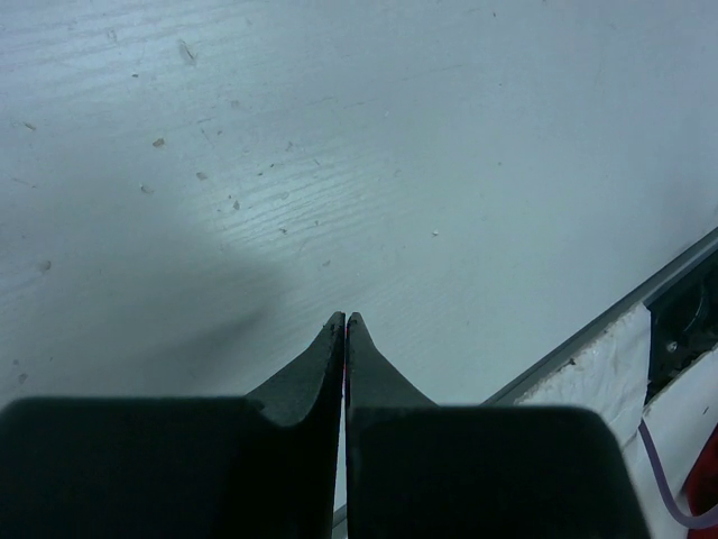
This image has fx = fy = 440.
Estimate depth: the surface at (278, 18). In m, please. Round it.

0.15 metres

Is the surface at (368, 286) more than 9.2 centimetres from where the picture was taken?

yes

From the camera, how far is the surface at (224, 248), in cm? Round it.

16 centimetres

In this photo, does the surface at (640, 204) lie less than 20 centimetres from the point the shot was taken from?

no

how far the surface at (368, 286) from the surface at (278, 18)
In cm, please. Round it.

11 centimetres

